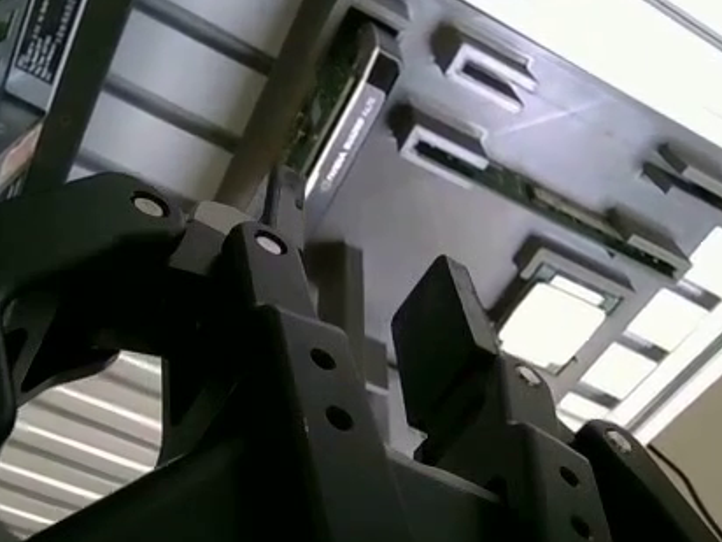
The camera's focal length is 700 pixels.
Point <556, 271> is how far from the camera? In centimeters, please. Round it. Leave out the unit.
33

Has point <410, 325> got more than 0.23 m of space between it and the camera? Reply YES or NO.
NO.

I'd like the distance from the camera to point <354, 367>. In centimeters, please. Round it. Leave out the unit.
9

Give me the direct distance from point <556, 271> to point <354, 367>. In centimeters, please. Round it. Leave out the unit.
26

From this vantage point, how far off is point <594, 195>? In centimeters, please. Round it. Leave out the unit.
32

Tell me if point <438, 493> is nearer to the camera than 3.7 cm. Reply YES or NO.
NO.

